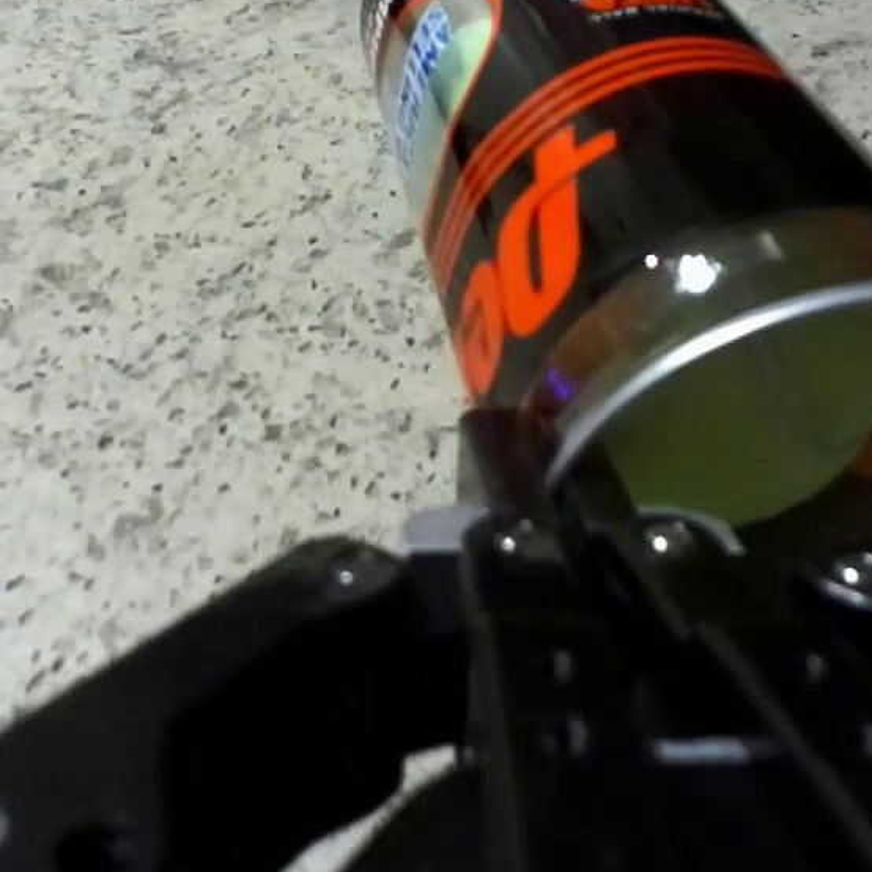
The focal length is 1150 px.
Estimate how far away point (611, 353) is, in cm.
15.1
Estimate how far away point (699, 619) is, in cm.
10.7
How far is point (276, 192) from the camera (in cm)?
29.9
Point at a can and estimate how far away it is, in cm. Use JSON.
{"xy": [712, 295], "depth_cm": 14.6}
